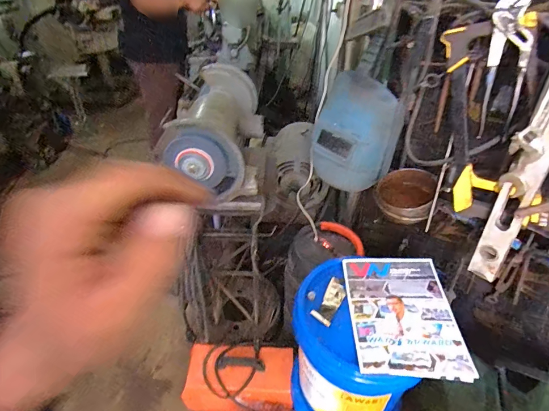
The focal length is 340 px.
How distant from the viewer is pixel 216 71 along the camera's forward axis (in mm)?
1002

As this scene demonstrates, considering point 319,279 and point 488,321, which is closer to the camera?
point 319,279

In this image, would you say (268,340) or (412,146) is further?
(268,340)

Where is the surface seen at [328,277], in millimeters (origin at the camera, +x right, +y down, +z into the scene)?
(133, 177, 845)

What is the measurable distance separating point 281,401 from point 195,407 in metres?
0.31

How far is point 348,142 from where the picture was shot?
86.8cm

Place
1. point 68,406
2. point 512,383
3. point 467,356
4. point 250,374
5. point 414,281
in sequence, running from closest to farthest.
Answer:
point 467,356 < point 414,281 < point 512,383 < point 250,374 < point 68,406

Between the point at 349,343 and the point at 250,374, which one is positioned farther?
the point at 250,374

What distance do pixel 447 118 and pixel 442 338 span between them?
0.48 m

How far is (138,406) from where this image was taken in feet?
4.60

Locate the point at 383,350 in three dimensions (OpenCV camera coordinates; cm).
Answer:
(21.7, 29.1, 68.8)

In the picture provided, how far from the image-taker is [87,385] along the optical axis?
1404 millimetres

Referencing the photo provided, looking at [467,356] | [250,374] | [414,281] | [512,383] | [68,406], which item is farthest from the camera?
[68,406]

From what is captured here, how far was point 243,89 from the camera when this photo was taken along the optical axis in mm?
1065

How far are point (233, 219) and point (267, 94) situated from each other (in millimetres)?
1624

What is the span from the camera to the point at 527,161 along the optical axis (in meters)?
0.61

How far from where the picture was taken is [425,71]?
0.74 metres

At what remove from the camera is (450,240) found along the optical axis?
36.94 inches

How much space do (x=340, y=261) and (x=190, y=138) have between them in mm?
483

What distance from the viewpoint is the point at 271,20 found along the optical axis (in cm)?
236.1

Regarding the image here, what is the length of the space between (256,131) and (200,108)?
0.669 feet

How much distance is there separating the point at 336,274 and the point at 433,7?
0.62 meters

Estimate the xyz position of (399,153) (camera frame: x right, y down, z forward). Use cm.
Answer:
(34.4, -14.5, 95.1)
